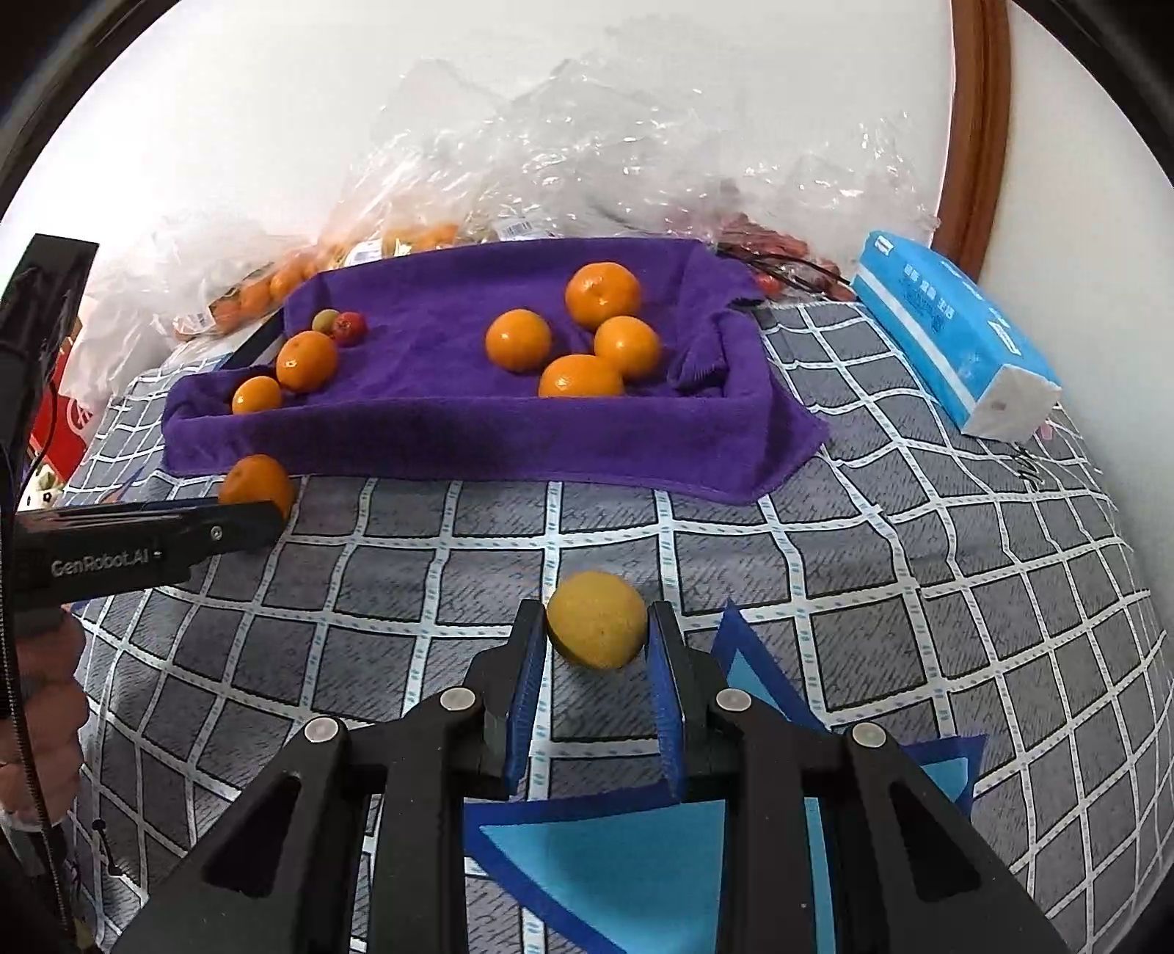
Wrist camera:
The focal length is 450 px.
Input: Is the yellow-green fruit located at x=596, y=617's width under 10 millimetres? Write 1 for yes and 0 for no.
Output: 0
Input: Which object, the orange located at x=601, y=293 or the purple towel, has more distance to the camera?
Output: orange
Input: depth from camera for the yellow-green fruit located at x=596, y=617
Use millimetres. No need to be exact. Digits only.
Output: 102
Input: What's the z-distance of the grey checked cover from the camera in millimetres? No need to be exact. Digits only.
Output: 134
